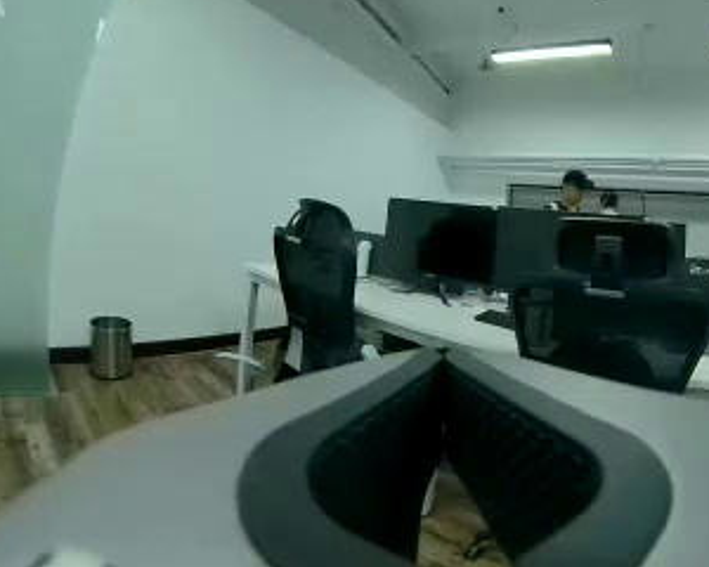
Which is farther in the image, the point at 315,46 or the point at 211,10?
the point at 315,46

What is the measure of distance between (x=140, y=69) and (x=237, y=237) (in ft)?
4.25

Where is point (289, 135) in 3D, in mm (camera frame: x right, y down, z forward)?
(-568, -1168, 2766)

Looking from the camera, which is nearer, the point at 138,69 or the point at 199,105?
the point at 138,69

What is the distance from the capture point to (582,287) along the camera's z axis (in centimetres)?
72.4

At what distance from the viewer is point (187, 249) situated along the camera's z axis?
2.38 meters

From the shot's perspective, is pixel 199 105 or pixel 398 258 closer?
pixel 398 258

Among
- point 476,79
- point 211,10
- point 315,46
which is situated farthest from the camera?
point 476,79

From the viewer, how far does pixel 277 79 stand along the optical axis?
2549mm

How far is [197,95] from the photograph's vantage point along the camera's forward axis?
2.14 meters

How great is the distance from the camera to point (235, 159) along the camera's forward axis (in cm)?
247.6

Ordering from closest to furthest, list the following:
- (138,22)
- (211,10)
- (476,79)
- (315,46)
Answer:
(138,22) → (211,10) → (315,46) → (476,79)

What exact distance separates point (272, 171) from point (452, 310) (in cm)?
190.0

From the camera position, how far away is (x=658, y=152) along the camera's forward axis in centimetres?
274.5

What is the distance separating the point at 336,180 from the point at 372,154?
596 mm

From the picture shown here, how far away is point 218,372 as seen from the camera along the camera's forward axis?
233.6 cm

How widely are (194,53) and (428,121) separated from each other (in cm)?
313.5

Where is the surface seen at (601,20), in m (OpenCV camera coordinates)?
(2.385, -2.502, 2.272)

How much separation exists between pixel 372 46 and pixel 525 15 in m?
1.75

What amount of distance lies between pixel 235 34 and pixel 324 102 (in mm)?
1009

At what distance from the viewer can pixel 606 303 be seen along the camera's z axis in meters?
0.72

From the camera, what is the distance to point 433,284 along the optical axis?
1.75 meters

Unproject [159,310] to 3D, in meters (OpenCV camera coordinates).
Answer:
(-1.247, 0.218, 2.317)
